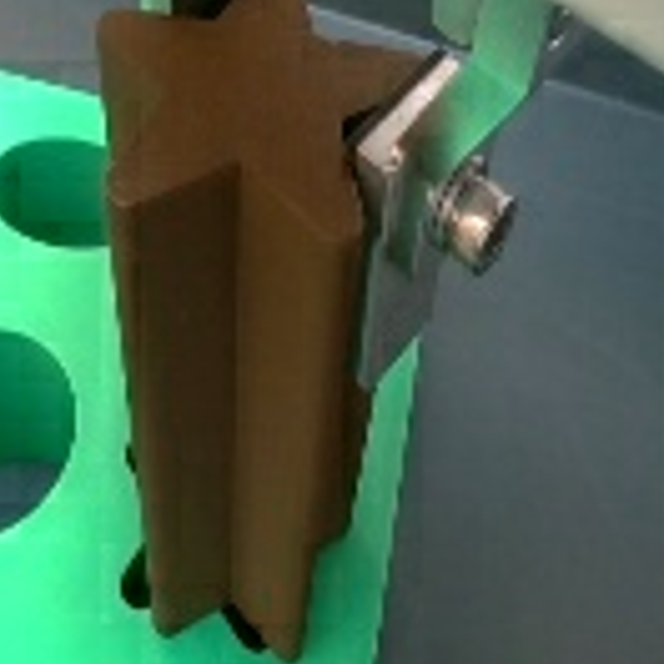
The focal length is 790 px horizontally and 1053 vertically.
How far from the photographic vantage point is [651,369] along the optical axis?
0.310m

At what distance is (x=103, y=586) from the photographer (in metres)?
0.181

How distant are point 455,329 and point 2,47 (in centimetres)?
23.0

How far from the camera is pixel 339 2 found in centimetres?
39.9

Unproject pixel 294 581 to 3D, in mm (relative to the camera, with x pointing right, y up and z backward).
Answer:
(-8, -38, -155)

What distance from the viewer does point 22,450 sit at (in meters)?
0.243

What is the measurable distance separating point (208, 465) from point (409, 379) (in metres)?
0.093

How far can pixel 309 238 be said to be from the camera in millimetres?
107

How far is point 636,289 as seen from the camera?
332mm

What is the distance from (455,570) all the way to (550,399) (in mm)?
70

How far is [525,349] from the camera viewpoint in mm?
307

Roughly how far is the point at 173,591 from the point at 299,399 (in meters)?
0.059

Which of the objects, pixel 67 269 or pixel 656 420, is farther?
pixel 656 420

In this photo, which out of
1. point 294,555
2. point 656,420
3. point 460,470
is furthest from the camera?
point 656,420

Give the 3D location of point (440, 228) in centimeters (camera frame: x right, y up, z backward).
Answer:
(1.5, 1.1, -11.5)

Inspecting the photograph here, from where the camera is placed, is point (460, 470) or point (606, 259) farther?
point (606, 259)

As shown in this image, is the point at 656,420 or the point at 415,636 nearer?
the point at 415,636

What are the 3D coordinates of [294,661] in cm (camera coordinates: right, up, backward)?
(-0.9, -5.6, -17.5)

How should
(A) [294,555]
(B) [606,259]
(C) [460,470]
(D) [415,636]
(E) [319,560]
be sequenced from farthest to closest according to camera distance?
(B) [606,259] → (C) [460,470] → (D) [415,636] → (E) [319,560] → (A) [294,555]

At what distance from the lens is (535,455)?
0.282m

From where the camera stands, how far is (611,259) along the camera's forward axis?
339 mm

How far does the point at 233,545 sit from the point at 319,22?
0.915 feet

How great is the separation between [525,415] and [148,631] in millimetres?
162
